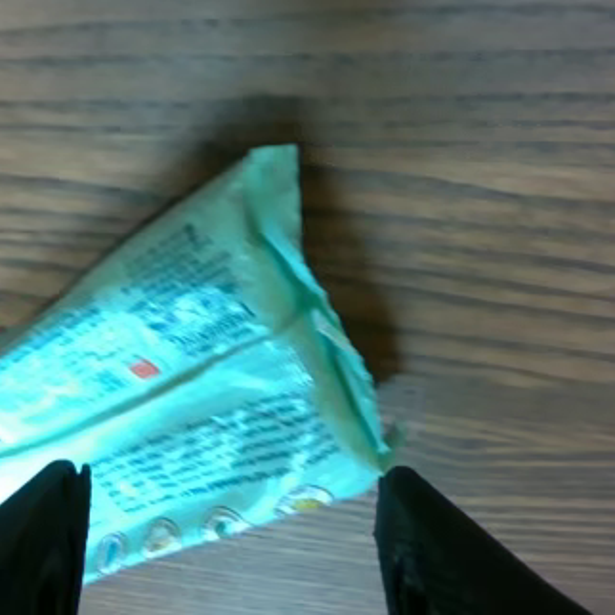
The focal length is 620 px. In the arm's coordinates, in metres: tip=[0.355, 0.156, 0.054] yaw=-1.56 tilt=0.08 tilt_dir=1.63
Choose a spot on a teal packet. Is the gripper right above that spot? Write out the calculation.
Teal packet: pixel (186, 382)
Spot straight below the gripper: (250, 378)
Error right in the picture ≈ -0.013 m
Error up in the picture ≈ -0.004 m
Picture right, in the arm's axes = (cos(yaw), sin(yaw)) = (cos(-1.56), sin(-1.56)) = (0.011, -1.000)
Picture up, in the arm's axes = (-sin(yaw), cos(yaw)) = (1.000, 0.011)
Move = error right * picture right + error up * picture up = -0.013 * (0.011, -1.000) + (-0.004) * (1.000, 0.011) = (-0.004, 0.013) m
Target = tip + move = (0.355, 0.156) + (-0.004, 0.013) = (0.351, 0.169) m
Length of the move = sqrt((-0.004)^2 + 0.013^2) = 0.014 m
Lined up (within 0.02 m)? 0.014 < 0.02, so yes
